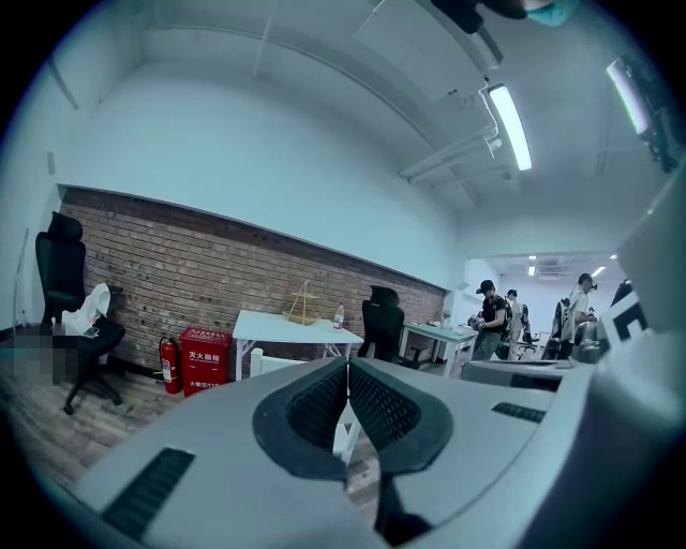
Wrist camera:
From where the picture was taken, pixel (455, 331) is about 196.4 centimetres away.
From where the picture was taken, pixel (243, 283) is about 118.7 centimetres away.
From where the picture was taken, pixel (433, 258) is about 235.1 centimetres away.
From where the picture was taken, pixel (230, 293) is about 113.2 centimetres away.
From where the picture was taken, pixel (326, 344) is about 141.6 centimetres away.
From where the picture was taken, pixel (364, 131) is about 162.4 centimetres away.
